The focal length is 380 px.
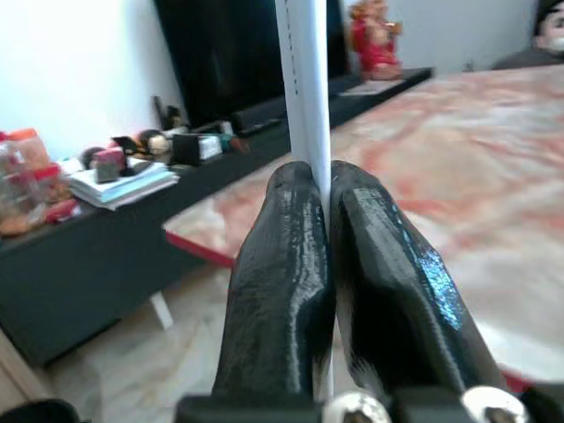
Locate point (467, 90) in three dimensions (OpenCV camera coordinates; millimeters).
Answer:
(384, -252, 779)

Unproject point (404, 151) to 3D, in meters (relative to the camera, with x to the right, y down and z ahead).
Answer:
(0.173, -0.085, 0.533)

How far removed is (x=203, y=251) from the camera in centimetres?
40.6

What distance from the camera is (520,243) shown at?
0.960 feet

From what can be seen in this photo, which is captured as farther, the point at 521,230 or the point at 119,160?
the point at 119,160

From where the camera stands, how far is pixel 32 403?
0.875 m

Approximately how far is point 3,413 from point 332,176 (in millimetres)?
1116

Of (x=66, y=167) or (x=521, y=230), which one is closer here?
(x=521, y=230)

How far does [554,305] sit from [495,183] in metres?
0.188

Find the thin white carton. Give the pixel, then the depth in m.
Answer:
(303, 76), 0.073 m

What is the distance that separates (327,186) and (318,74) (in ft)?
0.073

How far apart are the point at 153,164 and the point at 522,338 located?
3.686 ft

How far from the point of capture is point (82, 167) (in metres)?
1.329

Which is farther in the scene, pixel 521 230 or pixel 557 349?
pixel 521 230

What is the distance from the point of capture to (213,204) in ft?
1.668

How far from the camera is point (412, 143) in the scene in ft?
1.818

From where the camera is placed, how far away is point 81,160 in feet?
4.423

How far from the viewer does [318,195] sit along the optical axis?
7.6 cm
